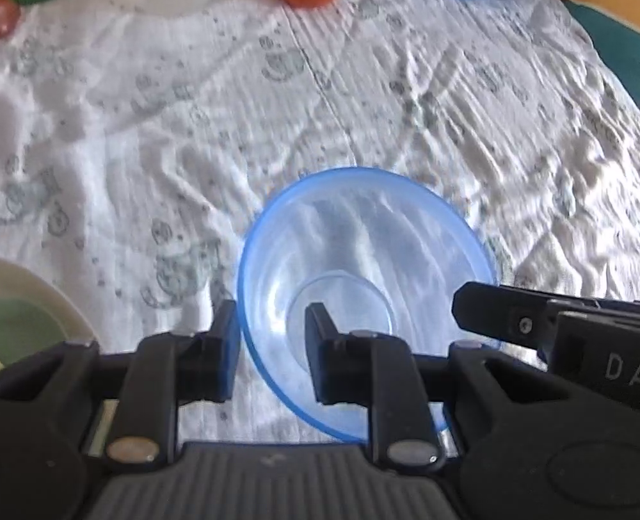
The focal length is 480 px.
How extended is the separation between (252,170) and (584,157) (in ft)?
0.931

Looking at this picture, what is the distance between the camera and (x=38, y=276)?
198 mm

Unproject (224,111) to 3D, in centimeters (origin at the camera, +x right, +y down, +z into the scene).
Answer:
(-6.3, -9.8, 29.8)

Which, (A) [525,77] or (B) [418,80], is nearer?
(B) [418,80]

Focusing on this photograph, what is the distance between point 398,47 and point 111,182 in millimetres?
264

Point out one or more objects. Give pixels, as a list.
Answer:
- clear blue bowl (363, 293)

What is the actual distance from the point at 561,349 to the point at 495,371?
0.030 metres

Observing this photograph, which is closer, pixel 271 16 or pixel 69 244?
pixel 69 244

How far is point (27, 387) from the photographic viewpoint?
7.6cm

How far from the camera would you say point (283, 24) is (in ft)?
1.166

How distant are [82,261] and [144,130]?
96 millimetres

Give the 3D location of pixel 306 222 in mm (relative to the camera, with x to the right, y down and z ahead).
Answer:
(-5, -14, 174)

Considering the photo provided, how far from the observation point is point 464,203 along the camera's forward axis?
30.7 centimetres

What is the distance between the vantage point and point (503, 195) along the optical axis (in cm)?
31.8

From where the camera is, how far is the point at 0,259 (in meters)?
0.195

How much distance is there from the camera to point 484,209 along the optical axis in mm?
309

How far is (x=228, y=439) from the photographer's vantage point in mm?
207

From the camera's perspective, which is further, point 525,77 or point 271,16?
point 525,77
